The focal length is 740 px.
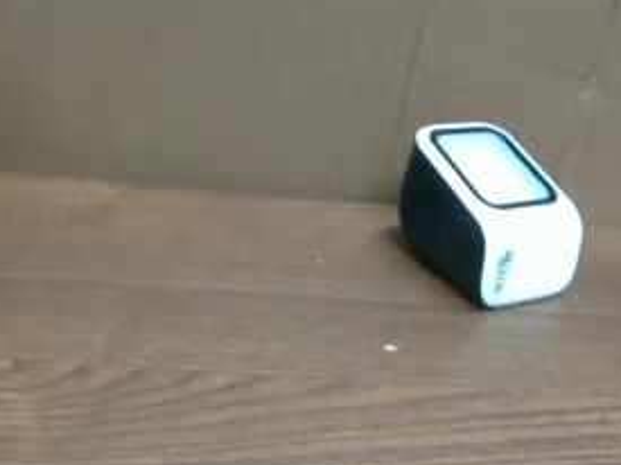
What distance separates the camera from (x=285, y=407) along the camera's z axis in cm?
38.1

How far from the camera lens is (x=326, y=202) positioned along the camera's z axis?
2.078ft

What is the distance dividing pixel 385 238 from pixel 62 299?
0.26m

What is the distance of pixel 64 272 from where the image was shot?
18.37 inches

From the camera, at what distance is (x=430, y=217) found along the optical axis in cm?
53.4

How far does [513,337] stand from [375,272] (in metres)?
0.10

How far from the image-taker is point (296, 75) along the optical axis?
1.968 feet

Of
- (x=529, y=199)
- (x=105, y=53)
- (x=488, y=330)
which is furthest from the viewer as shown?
(x=105, y=53)

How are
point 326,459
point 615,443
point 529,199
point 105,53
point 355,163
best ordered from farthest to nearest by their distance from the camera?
point 355,163, point 105,53, point 529,199, point 615,443, point 326,459

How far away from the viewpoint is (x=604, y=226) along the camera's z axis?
67.2cm

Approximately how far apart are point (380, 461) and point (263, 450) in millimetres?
58

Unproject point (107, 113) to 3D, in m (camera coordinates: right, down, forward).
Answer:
(-0.167, -0.097, 0.596)

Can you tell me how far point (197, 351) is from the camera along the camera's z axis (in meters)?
0.41

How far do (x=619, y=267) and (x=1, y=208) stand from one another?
0.48 m

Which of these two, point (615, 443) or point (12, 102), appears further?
point (12, 102)

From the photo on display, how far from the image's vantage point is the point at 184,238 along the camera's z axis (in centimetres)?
53.4

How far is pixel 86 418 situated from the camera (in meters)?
0.35

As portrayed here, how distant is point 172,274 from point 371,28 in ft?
0.83

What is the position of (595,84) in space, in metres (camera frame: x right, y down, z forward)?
(0.227, -0.118, 0.628)

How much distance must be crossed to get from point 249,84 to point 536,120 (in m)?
0.24

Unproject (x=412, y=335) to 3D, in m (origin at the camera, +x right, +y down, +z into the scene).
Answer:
(0.062, 0.065, 0.462)

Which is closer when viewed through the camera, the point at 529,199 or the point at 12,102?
the point at 529,199

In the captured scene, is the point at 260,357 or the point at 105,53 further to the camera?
the point at 105,53
